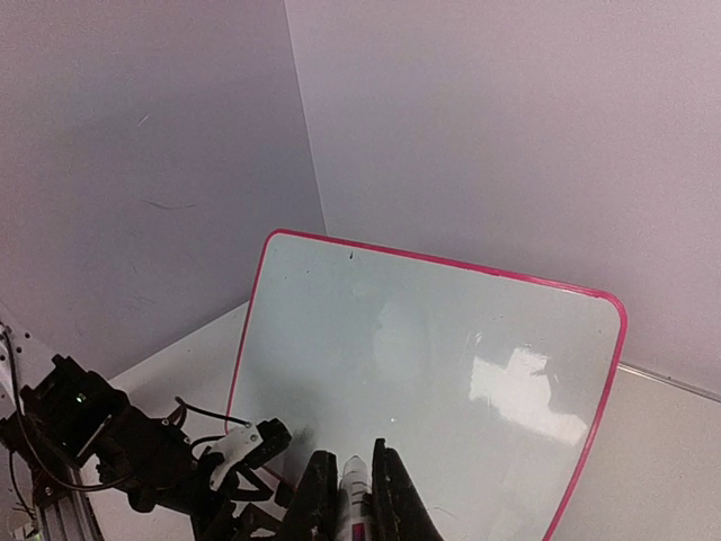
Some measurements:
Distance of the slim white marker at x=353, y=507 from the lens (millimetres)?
72 mm
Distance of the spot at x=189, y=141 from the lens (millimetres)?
709 mm
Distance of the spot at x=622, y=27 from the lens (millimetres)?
343 mm
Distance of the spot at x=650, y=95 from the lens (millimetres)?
359 mm
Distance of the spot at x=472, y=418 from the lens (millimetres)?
313 mm
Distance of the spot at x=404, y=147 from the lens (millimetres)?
707 mm
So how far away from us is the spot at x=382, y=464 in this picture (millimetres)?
83 mm
